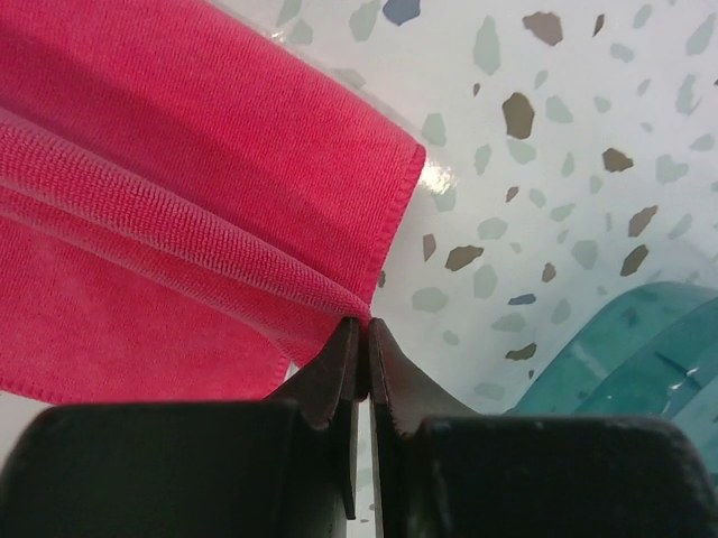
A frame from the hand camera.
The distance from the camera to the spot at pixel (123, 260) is 14.5 centimetres.
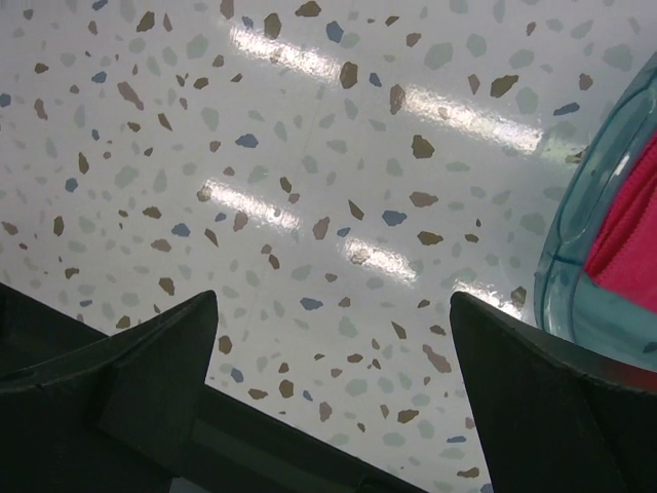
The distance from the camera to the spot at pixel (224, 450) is 40.1 centimetres.
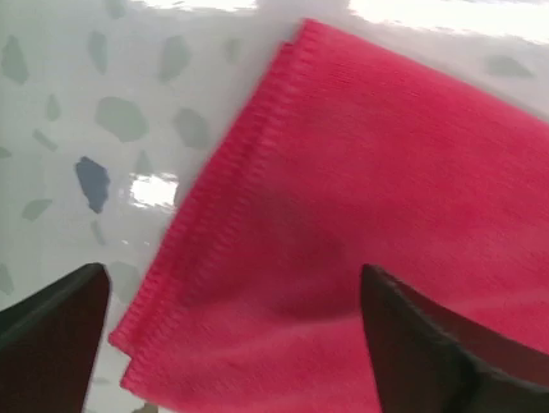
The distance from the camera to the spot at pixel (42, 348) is 10.2 centimetres.
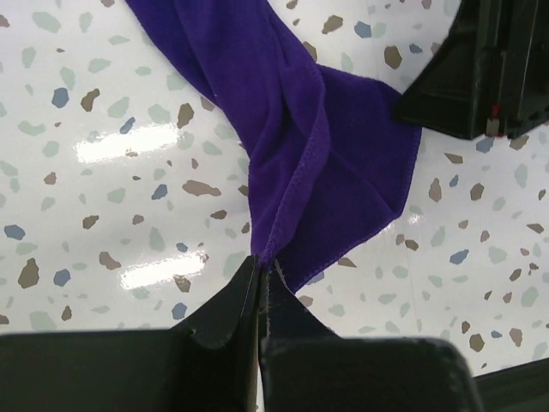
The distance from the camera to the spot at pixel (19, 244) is 26.9 centimetres.
